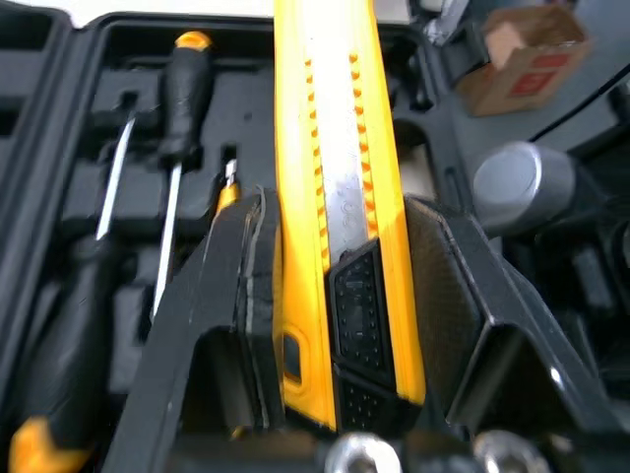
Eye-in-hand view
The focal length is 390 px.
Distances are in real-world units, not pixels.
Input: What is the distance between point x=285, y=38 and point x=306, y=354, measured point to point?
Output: 8.3 centimeters
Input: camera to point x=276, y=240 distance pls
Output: 7.4 centimeters
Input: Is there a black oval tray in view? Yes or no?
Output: no
